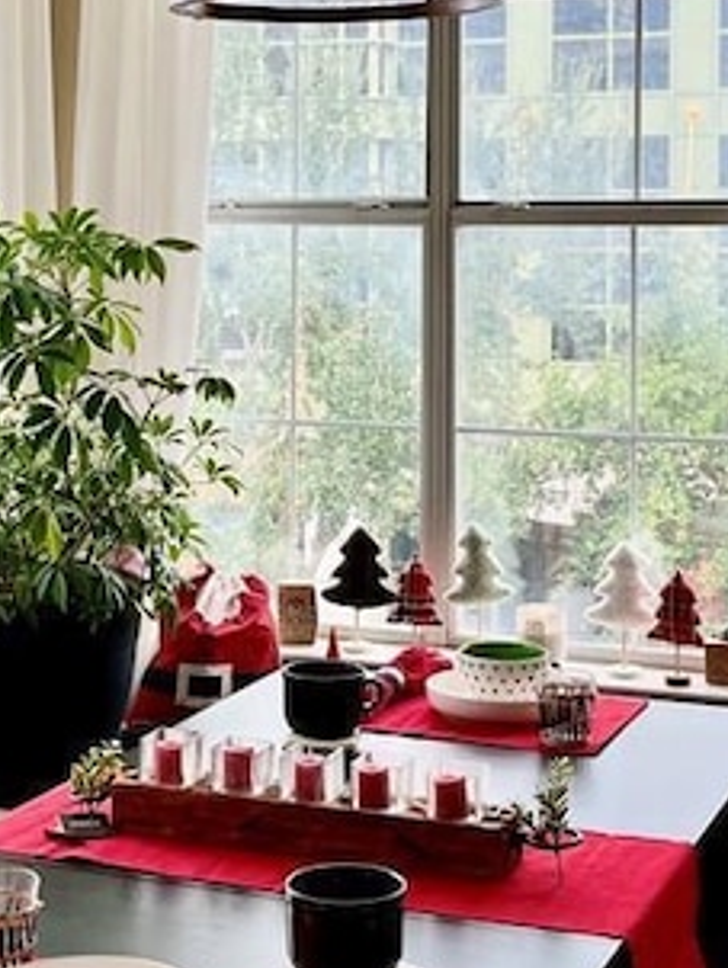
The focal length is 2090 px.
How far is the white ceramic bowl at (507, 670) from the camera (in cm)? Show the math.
Opposite edges: (454, 670), (546, 670)
True span: about 13.0 cm
Apparent span = 546 - 454 = 92 px
Depth = focal length * true span / apparent span = 2090 * 13.0 / 92 = 295.3 cm
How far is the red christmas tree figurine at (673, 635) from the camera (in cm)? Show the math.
Opposite edges: (677, 569), (676, 688)
True span: about 23.2 cm
Apparent span = sqrt((677 - 676)^2 + (688 - 569)^2) = 119 px
Depth = focal length * true span / apparent span = 2090 * 23.2 / 119 = 407.5 cm
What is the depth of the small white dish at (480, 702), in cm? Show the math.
Opposite edges: (425, 689), (538, 715)
True span: about 16.3 cm
Apparent span = sqrt((538 - 425)^2 + (715 - 689)^2) = 116 px
Depth = focal length * true span / apparent span = 2090 * 16.3 / 116 = 293.7 cm
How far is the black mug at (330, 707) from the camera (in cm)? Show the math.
Opposite edges: (282, 700), (376, 700)
True span: about 12.1 cm
Apparent span = 376 - 282 = 94 px
Depth = focal length * true span / apparent span = 2090 * 12.1 / 94 = 269.0 cm
